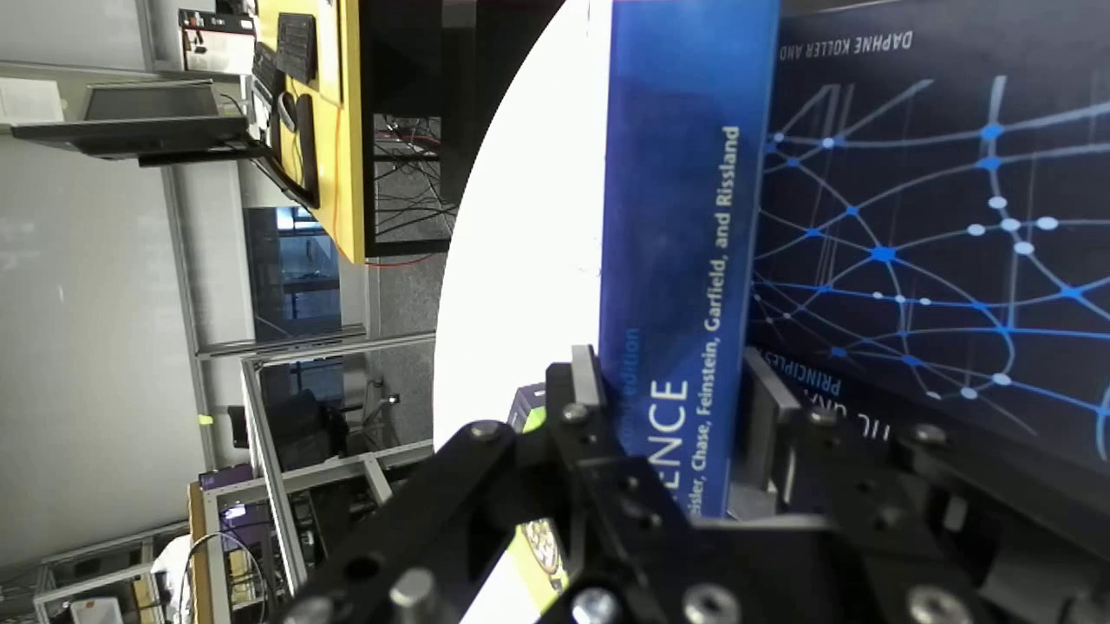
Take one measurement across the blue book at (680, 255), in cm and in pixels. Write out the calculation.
Actual size: about 3.4 cm
Edge pixels: (602, 252), (752, 258)
Size in pixels = sqrt((752 - 602)^2 + (258 - 252)^2) = 150 px
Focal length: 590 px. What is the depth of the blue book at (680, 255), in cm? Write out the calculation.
Distance = focal length * actual size / size in pixels = 590 * 3.4 / 150 = 13.4 cm
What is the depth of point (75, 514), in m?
3.629
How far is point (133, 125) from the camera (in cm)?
108.0
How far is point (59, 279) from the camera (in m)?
3.248
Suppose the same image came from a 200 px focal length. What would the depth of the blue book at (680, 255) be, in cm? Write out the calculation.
Distance = focal length * actual size / size in pixels = 200 * 3.4 / 150 = 4.5 cm
